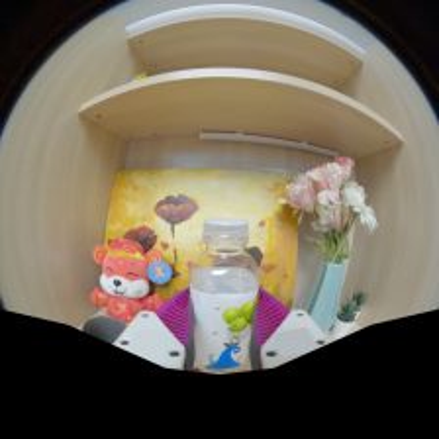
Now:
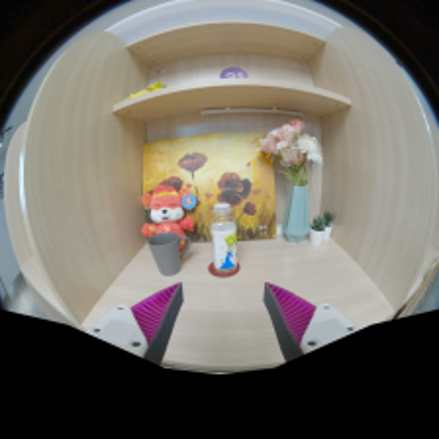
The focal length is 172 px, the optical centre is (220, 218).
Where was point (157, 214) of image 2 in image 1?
[107, 283]
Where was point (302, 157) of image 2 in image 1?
[348, 219]
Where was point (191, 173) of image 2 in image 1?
[170, 226]
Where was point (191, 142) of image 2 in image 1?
[178, 177]
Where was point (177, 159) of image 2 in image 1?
[155, 201]
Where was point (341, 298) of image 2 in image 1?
out of view
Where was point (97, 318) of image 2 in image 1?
out of view
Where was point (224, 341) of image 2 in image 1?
out of view
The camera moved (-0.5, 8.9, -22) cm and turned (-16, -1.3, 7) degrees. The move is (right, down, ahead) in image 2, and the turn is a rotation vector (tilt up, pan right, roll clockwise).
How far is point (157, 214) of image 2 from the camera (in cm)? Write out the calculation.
Same point in image 1: (107, 283)
Lens distortion: too large to triangulate
Depth by eye ~ 51.9 cm
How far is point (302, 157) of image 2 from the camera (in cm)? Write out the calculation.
Same point in image 1: (348, 219)
Lens distortion: too large to triangulate
Depth by eye ~ 47.5 cm
